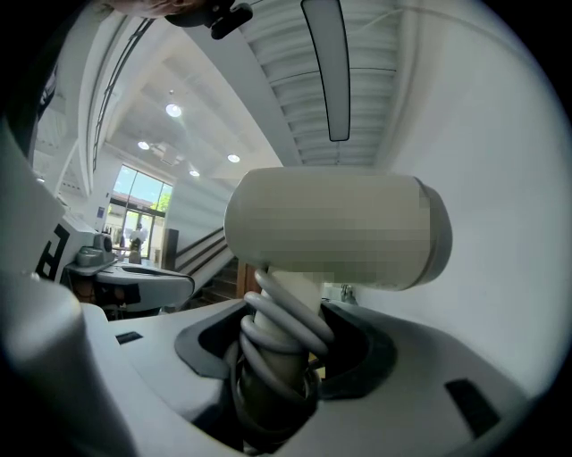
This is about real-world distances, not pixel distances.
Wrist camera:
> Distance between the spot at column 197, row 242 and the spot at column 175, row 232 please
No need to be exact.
0.5 m
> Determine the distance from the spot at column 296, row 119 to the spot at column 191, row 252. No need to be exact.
2.4 m
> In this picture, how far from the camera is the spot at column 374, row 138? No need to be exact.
1.4 m
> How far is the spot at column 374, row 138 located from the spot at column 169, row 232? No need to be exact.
3.0 m
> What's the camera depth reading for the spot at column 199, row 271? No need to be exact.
2.0 m
